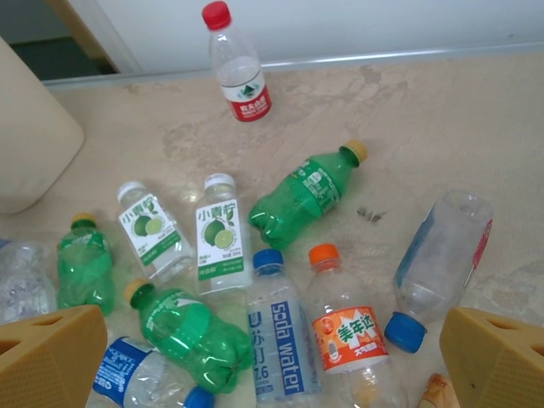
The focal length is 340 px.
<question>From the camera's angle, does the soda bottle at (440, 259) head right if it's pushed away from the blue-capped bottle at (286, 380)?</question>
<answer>yes</answer>
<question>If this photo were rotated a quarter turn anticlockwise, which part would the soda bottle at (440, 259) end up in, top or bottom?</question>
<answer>top</answer>
